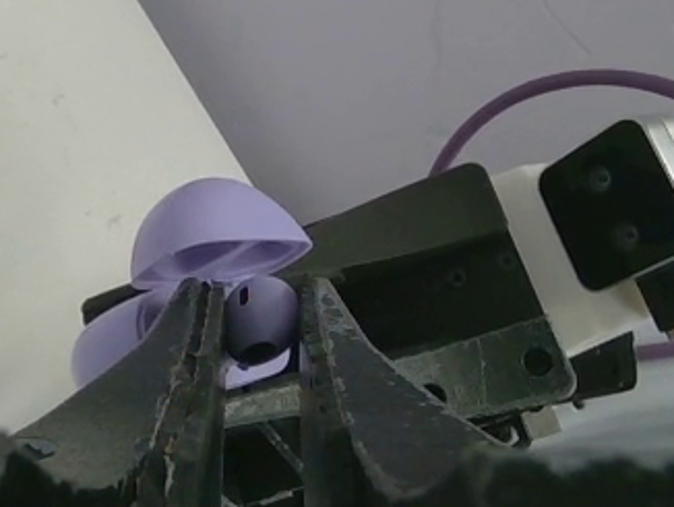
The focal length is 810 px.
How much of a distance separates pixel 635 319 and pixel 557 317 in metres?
0.024

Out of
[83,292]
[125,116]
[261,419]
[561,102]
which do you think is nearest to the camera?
[261,419]

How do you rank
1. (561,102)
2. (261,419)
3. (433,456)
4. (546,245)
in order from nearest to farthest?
(433,456) → (261,419) → (546,245) → (561,102)

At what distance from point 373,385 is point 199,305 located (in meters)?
0.040

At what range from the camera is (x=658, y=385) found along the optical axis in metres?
0.386

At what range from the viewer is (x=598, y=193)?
0.786ft

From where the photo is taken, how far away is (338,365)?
0.332 feet

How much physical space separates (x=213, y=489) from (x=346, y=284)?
0.392 feet

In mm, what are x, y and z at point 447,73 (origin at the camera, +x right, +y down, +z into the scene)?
(95, -157, 708)

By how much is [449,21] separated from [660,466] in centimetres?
69.1

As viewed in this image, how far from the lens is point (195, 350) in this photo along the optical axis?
105 mm

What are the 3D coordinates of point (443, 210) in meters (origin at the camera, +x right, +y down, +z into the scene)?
(0.029, -0.012, 0.229)

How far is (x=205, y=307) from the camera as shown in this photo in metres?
0.125

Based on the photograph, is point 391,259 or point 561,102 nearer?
point 391,259

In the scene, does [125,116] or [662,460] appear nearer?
[662,460]

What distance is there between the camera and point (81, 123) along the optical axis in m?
0.563

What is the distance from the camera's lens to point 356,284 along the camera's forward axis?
22.6 centimetres

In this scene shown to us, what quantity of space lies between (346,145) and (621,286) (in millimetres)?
527

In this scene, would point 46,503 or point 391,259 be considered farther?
point 391,259

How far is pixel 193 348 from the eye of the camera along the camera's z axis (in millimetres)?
106

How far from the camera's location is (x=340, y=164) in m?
0.767

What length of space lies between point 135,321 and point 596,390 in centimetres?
20.5

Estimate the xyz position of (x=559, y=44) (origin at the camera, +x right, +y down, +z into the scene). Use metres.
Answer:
(0.183, -0.173, 0.677)
